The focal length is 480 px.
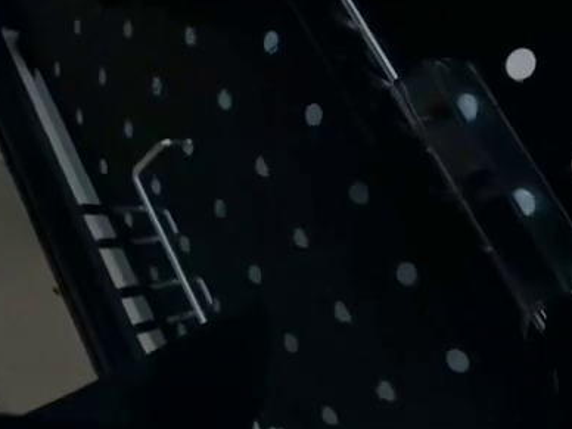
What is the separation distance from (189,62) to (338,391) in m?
0.146

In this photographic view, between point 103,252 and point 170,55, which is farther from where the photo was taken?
point 103,252

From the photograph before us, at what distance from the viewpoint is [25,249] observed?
282 millimetres

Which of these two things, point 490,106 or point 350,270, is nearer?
point 490,106

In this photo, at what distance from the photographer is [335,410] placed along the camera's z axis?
0.184m

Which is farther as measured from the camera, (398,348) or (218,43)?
(218,43)

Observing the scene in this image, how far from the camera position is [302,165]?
0.176 meters

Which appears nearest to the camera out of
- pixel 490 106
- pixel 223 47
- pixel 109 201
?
pixel 490 106

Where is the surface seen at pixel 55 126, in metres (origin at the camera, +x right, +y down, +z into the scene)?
(-0.127, -0.049, 0.294)

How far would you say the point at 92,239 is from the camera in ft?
0.921

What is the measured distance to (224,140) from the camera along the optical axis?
202 millimetres

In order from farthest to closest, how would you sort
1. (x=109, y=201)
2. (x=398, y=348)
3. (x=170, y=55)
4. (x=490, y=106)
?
(x=109, y=201) → (x=170, y=55) → (x=398, y=348) → (x=490, y=106)

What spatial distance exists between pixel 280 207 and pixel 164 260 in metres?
0.084

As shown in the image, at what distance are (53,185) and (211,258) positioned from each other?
4.91 inches

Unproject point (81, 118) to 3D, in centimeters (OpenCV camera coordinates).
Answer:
(-10.6, -5.0, 27.3)

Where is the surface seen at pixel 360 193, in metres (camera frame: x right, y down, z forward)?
(0.026, -0.007, 0.161)

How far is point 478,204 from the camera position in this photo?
108mm

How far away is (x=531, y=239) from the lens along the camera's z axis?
3.98 inches

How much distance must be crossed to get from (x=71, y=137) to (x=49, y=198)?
0.118 feet

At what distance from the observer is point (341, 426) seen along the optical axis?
0.598 ft

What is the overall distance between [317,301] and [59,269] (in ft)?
0.543

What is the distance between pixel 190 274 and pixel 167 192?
0.040 m

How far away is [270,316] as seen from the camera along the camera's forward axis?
200 mm
